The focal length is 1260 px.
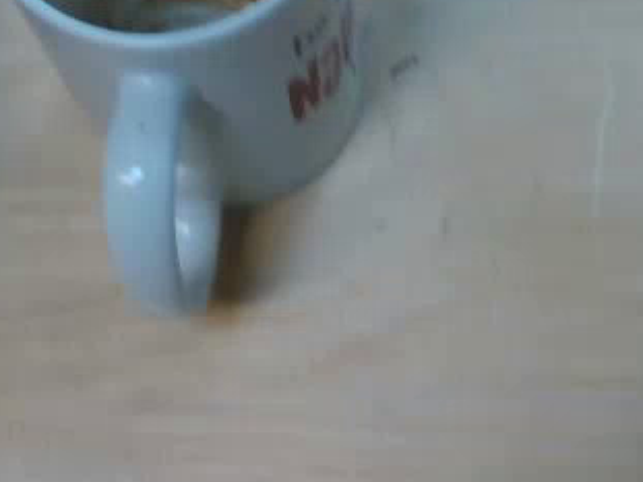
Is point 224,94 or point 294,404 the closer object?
point 224,94

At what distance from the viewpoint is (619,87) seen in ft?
1.237

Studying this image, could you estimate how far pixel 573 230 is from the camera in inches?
14.28

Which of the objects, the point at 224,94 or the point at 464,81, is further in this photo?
the point at 464,81

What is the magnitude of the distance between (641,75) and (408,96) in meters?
0.071

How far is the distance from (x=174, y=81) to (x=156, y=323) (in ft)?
0.295

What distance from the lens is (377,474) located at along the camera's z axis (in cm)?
34.3

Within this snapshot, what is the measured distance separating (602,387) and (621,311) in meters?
0.023

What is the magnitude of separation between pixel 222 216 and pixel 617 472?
0.134 m

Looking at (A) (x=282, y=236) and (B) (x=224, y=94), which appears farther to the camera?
(A) (x=282, y=236)

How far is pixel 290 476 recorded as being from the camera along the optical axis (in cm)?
34.4

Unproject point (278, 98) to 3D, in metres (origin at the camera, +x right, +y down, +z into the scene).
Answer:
(-0.011, -0.036, 0.321)

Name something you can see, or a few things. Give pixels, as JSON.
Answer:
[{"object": "mug", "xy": [220, 19]}]

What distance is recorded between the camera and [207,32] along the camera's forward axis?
0.286m

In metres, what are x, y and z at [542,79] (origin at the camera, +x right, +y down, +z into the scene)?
(0.067, -0.049, 0.380)

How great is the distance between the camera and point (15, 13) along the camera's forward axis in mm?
399

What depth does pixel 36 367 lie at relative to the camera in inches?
14.20

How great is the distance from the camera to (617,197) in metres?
0.365
